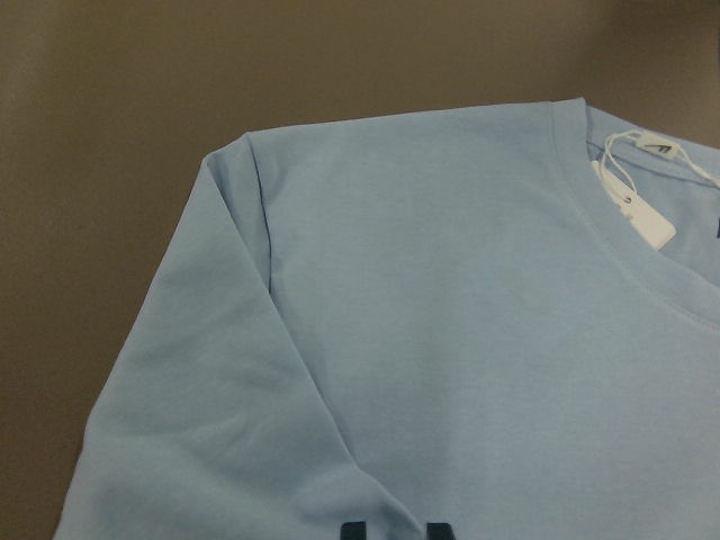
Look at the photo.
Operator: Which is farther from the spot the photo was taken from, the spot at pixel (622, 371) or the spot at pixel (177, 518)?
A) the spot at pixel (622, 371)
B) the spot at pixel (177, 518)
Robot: A) the spot at pixel (622, 371)
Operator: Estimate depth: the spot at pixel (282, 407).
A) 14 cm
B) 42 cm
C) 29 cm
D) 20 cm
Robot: D) 20 cm
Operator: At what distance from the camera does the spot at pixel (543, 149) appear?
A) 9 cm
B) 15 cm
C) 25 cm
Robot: C) 25 cm
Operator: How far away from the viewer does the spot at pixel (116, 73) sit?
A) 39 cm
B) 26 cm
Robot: B) 26 cm
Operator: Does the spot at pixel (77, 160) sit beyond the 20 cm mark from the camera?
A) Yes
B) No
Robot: A) Yes
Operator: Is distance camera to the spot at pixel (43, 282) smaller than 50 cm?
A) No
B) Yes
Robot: B) Yes
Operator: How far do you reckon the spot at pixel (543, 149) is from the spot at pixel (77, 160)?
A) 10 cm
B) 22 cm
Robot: B) 22 cm
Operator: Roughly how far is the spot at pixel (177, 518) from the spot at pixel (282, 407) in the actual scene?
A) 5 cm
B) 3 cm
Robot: A) 5 cm
